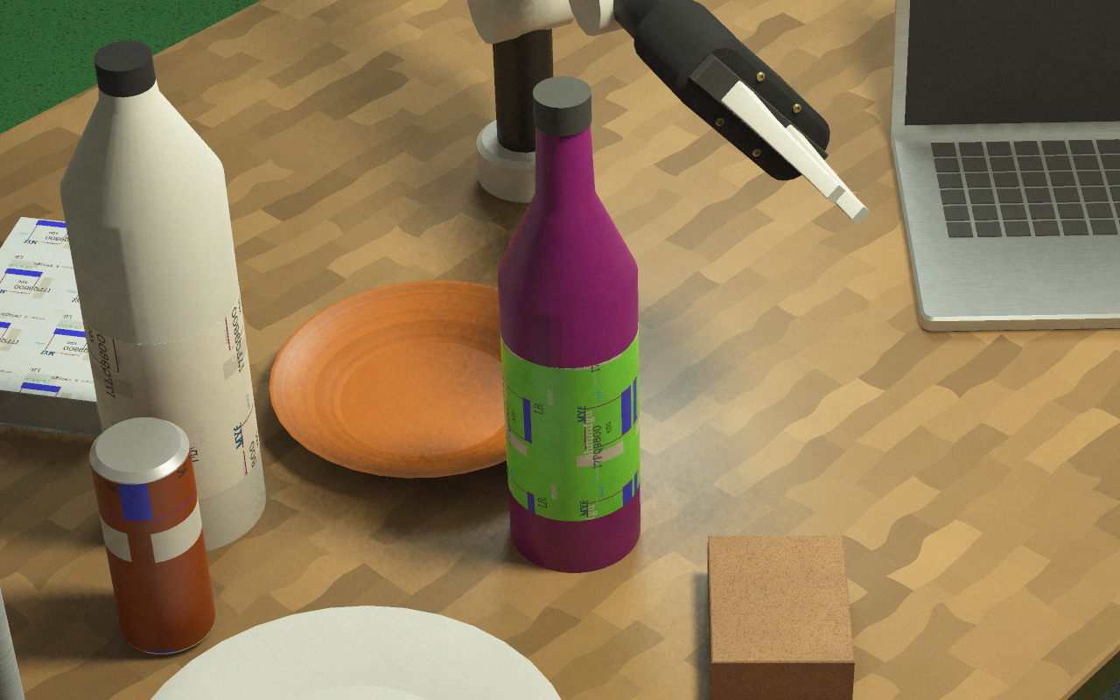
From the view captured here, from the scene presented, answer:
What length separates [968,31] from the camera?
175.7cm

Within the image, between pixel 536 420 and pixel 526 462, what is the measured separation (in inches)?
1.40

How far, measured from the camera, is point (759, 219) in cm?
174.5

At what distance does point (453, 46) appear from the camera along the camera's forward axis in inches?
75.97

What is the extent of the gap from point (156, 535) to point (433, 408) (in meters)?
0.263

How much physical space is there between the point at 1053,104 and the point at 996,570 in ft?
1.450

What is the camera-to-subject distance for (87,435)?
1.584m

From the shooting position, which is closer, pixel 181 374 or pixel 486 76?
pixel 181 374

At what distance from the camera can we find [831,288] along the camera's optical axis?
168.2cm

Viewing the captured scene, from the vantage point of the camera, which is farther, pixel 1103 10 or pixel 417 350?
pixel 1103 10

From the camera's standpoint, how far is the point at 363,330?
164.1 cm

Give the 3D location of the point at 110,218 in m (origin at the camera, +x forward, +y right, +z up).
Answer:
(1.355, -0.236, 0.069)

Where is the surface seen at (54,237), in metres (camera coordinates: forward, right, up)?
(1.700, -0.333, 0.074)

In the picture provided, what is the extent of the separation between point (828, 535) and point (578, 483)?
144 mm

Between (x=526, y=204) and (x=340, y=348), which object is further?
(x=526, y=204)

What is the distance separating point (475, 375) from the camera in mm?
1614

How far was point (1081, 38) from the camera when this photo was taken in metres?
1.759
